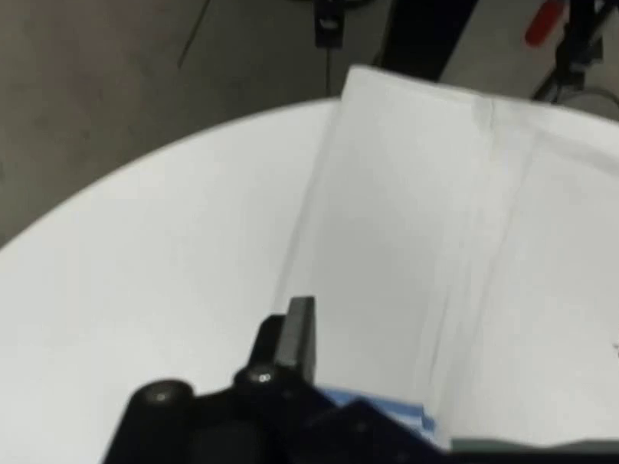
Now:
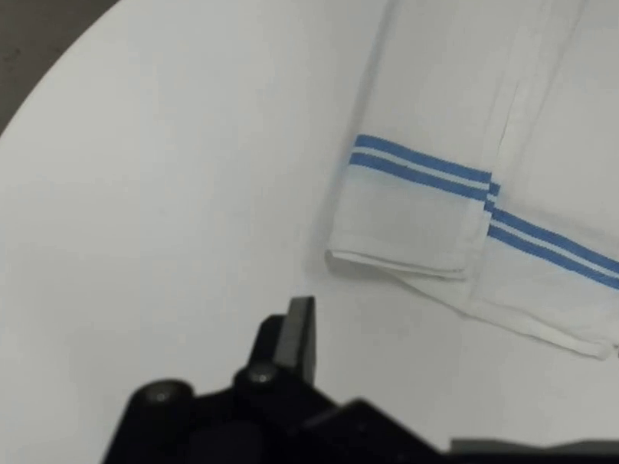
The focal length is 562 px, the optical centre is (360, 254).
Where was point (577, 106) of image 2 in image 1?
[516, 320]
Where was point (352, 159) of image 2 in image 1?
hidden
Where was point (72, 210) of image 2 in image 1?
out of view
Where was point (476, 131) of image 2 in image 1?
[401, 357]
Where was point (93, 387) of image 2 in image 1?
out of view
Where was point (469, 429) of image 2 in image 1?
out of view
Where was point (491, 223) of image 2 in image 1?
hidden
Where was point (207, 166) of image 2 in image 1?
[94, 418]
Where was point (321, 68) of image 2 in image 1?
[224, 300]
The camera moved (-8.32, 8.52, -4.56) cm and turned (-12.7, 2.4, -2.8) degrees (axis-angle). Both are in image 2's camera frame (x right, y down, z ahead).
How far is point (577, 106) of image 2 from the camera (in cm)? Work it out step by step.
Same point in image 1: (516, 320)
Lens distortion: small
Without the rotation = (516, 320) rotated by (12.7, -2.4, 2.8) degrees = (490, 202)
Disparity in y = 202 - 106 = 96 px
Pixels from centre = 202 - 254 = -52 px
Depth = (focal length * move down - pixels from centre * move ahead) / disparity = (562 * 8.52 - (-52) * (-4.56)) / 96 = (4788.24 - 237.12) / 96 = 4551.12 / 96 = 47.4 cm
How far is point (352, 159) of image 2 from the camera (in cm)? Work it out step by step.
Same point in image 1: hidden, so can't triangulate
Depth by eye ≈ 44.3 cm
